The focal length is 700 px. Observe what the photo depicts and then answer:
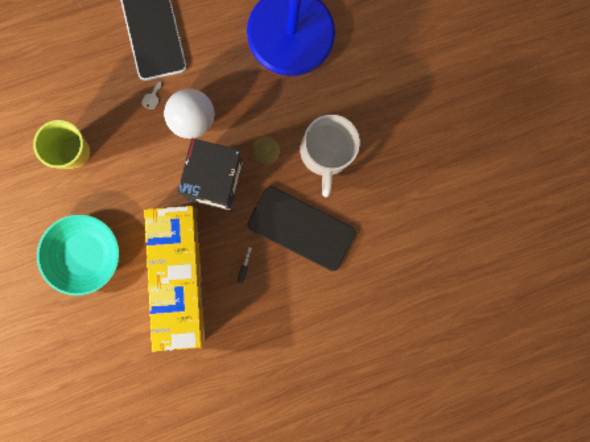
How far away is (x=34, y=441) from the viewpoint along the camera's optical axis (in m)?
1.057

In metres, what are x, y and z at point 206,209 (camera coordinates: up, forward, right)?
(0.019, 1.084, -0.136)

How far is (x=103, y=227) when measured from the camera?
41.24 inches

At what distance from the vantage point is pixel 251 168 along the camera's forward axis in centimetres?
109.0

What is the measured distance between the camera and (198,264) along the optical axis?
104.8cm

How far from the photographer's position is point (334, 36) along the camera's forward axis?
42.97 inches

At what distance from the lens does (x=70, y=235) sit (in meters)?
1.064

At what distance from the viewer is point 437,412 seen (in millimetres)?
1094

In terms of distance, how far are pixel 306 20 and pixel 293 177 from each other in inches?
9.71

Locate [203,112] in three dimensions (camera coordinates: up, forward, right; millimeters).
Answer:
(158, 1023, -133)

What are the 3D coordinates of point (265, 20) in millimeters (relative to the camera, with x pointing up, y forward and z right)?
(312, 1081, -46)

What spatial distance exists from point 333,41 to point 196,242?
378 millimetres

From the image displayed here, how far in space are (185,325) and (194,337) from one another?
0.021 m

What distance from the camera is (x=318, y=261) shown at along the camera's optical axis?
108.3 centimetres

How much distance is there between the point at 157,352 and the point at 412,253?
1.367 feet

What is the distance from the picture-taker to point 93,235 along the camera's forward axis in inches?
42.02
